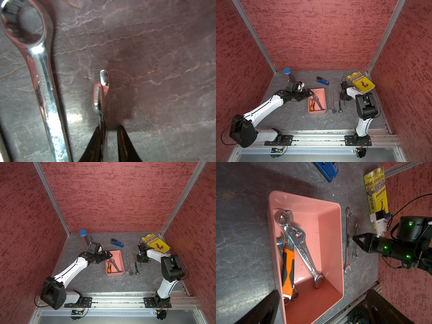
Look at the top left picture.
**Question:** In this picture, how far from the camera is the point at (77, 19)?
A: 0.115 metres
B: 0.047 metres
C: 0.074 metres
D: 0.180 metres
**Answer:** C

**Question:** The long combination wrench at (41, 78) is how far from the camera?
A: 0.021 metres
B: 0.041 metres
C: 0.081 metres
D: 0.162 metres
**Answer:** C

**Question:** In this image, which is closer: the point at (52, 148) or the point at (23, 26)?
A: the point at (23, 26)
B: the point at (52, 148)
**Answer:** A

